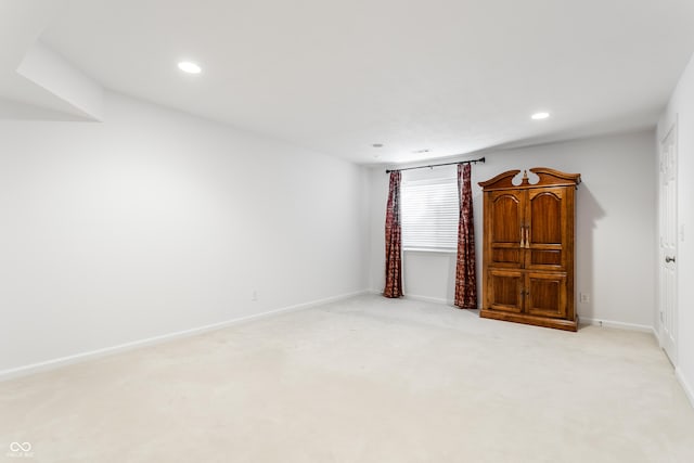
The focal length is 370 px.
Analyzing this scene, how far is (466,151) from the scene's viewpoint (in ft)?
17.8

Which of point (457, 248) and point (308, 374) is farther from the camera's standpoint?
point (457, 248)

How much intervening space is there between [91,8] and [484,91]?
2851 mm

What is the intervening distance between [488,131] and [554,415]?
3167 millimetres

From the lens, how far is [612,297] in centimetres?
451

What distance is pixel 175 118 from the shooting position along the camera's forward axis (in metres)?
3.79

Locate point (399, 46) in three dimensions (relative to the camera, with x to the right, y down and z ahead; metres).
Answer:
(0.35, -1.23, 2.43)

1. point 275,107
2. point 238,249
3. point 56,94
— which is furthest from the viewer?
point 238,249

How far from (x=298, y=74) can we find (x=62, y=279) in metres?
2.59

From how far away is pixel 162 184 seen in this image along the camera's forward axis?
3.71 metres

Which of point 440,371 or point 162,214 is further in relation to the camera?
point 162,214

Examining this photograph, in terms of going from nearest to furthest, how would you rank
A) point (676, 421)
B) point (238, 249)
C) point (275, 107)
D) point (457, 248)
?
1. point (676, 421)
2. point (275, 107)
3. point (238, 249)
4. point (457, 248)

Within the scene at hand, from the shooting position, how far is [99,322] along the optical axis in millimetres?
3266

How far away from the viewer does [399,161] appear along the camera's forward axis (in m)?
6.13

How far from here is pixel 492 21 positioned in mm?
2141

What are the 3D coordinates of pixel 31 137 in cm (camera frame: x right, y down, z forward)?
(-251, -75, 292)

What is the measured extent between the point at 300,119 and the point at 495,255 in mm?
3028

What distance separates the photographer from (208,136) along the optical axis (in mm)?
4109

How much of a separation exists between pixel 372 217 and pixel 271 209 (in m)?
2.39

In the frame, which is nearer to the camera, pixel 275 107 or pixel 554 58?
pixel 554 58

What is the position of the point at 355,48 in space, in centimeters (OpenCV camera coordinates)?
(5, -123, 246)

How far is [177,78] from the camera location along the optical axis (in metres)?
2.99

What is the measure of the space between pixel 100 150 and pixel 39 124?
443mm
